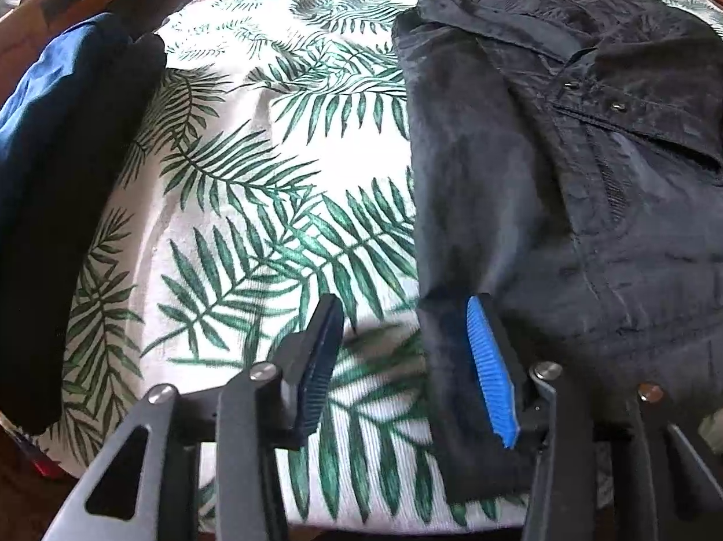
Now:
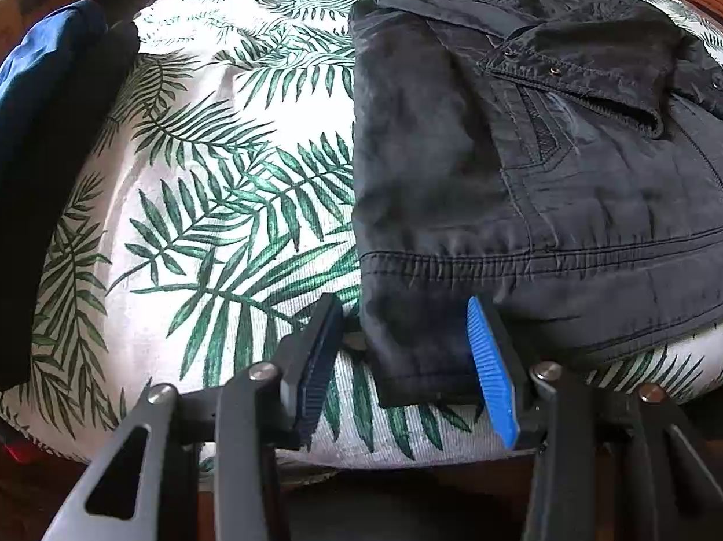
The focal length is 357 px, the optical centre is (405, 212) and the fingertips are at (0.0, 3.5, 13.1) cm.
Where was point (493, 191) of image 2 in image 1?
[566, 264]
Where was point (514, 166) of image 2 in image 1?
[586, 230]
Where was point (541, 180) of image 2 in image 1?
[614, 249]
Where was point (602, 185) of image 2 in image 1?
[673, 251]
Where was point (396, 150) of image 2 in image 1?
[459, 206]
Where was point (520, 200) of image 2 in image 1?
[593, 275]
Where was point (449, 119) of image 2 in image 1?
[514, 168]
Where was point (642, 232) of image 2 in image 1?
[708, 298]
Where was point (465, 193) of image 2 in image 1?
[538, 268]
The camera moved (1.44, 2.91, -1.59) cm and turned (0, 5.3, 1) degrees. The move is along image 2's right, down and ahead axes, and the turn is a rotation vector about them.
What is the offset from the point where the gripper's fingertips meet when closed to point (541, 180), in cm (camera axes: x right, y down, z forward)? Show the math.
Match in image 1: (614, 249)
Lens distortion: too large to triangulate
Depth ≈ 15.5 cm
Right of the camera ≈ 6.2 cm
Down from the camera ≈ -1.4 cm
From the fingertips = (right, down, depth) - fingertips = (6.2, -1.4, 15.5) - (0.0, 3.5, 13.1) = (6.2, -4.9, 2.4) cm
Would the fingertips close on that exact spot? no
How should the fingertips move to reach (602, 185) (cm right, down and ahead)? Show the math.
Match in image 1: (673, 251)
Lens distortion: too large to triangulate
Depth ≈ 15.4 cm
Right of the camera ≈ 9.6 cm
Down from the camera ≈ -1.3 cm
From the fingertips = (right, down, depth) - fingertips = (9.6, -1.3, 15.4) - (0.0, 3.5, 13.1) = (9.6, -4.8, 2.3) cm
Would the fingertips close on that exact spot? no
